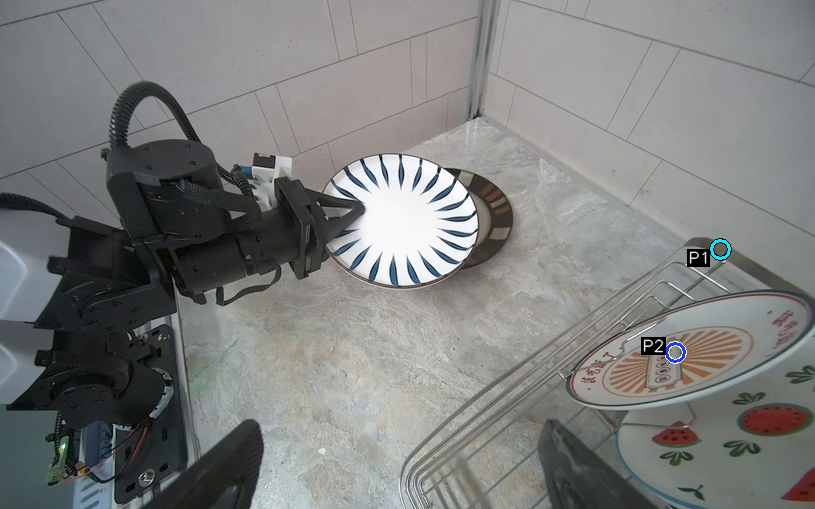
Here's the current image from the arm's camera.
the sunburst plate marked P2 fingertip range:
318 mm
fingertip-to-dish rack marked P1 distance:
410 mm
